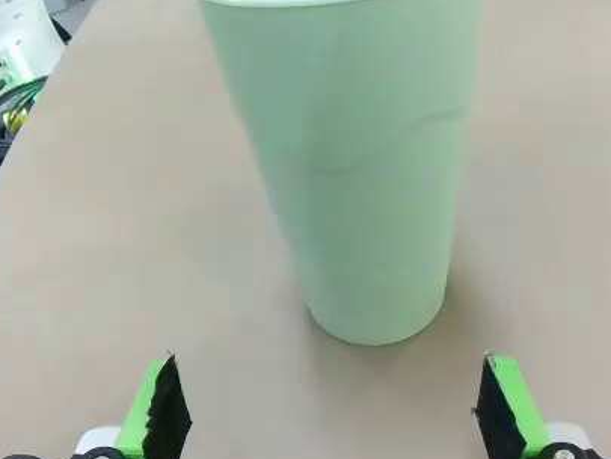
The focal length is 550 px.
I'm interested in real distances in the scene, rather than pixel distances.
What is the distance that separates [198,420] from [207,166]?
178mm

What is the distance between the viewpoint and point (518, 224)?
0.272 metres

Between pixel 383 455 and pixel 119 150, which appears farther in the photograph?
pixel 119 150

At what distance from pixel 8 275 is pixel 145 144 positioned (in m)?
0.137

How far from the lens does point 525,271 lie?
250 millimetres

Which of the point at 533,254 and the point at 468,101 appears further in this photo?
the point at 533,254

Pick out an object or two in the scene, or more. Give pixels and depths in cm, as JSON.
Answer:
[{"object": "cup", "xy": [349, 130], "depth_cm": 14.8}]

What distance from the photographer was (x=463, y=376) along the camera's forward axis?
217 millimetres

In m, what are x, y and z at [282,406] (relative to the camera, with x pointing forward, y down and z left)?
(0.222, 0.074, 0.010)

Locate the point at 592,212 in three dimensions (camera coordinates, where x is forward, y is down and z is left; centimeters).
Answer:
(26.8, -0.8, -15.4)

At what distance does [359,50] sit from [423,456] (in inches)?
5.92

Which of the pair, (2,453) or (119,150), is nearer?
(2,453)

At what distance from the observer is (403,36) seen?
0.421 ft

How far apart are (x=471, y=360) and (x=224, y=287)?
12.6cm

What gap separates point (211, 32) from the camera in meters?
0.146

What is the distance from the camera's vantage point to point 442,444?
19.8 cm

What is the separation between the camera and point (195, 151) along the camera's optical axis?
36.5cm

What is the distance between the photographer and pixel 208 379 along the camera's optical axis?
23.7cm
